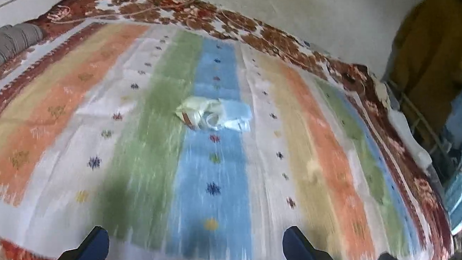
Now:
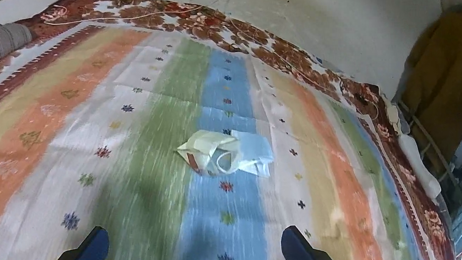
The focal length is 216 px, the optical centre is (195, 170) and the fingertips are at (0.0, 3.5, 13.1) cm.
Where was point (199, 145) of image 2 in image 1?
[191, 105]
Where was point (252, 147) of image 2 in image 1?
[236, 110]
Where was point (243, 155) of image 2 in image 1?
[227, 115]
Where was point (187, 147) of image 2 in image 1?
[182, 107]
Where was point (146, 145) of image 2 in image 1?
[150, 111]
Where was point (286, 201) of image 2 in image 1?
[266, 151]
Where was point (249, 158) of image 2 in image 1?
[233, 118]
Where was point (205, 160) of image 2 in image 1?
[197, 118]
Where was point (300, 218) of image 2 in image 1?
[278, 164]
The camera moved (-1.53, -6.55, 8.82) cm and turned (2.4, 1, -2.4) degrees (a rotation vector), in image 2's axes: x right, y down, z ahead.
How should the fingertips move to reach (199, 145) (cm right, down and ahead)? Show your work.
Match in image 1: (191, 105)
Lens distortion: too large to triangulate
Depth by eye ≈ 29.5 cm
Right of the camera = (x - centre x) · depth / focal length = (199 - 195) · 29.5 / 216 = 0.5 cm
Down from the camera = (y - centre y) · depth / focal length = (145 - 170) · 29.5 / 216 = -3.4 cm
Offset = (right, down, depth) - fingertips = (0.5, -3.4, 29.5) - (0.0, 3.5, 13.1) = (0.5, -6.9, 16.4) cm
Is that point where the fingertips would close? no
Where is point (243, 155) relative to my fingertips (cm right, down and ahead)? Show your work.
Match in image 1: (227, 115)
Lens distortion: small
Corrected for the turn = (227, 115) rotated by (-2.4, -1, 2.4) degrees = (225, 126)
Shift in y = 126 - 155 = -29 px
Pixels from centre = 126 - 170 = -44 px
Depth = (focal length · move down - pixels from centre · move ahead) / shift = (216 · (-6.55) - (-44) · 8.82) / (-29) = (-1414.8 - (-388.08)) / (-29) = -1026.72 / (-29) = 35.4 cm
Right of the camera = (x - centre x) · depth / focal length = (243 - 195) · 35.4 / 216 = 7.9 cm
Down from the camera = (y - centre y) · depth / focal length = (155 - 170) · 35.4 / 216 = -2.5 cm
Offset = (right, down, depth) - fingertips = (7.9, -2.5, 35.4) - (0.0, 3.5, 13.1) = (7.9, -6.0, 22.3) cm
Is that point where the fingertips would close? no
